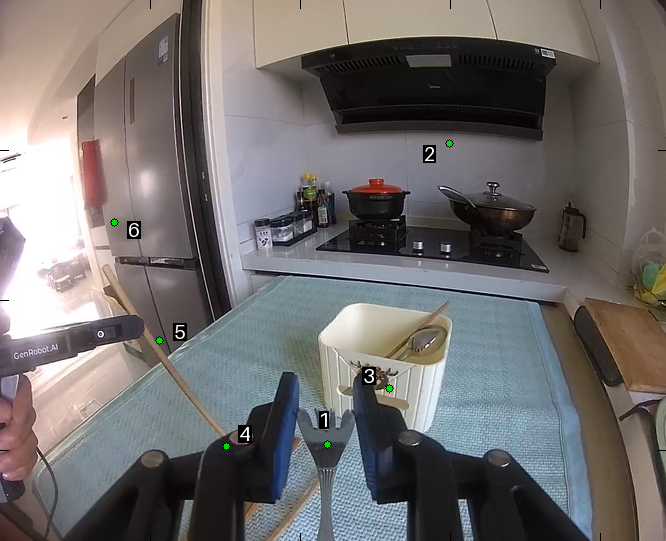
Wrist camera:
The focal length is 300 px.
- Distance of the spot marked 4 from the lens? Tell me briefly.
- That's 6.5 centimetres.
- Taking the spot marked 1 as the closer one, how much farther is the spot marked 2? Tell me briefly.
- I'd say 102.6 centimetres.
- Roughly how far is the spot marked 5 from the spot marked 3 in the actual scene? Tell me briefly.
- Straight line: 149.1 centimetres.
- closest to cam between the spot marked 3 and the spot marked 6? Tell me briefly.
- Looks like the spot marked 3.
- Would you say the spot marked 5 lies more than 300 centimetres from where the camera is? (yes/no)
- No.
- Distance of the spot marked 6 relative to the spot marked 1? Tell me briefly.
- They're about 168.0 centimetres apart.
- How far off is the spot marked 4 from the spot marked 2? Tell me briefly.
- Roughly 133.4 centimetres.
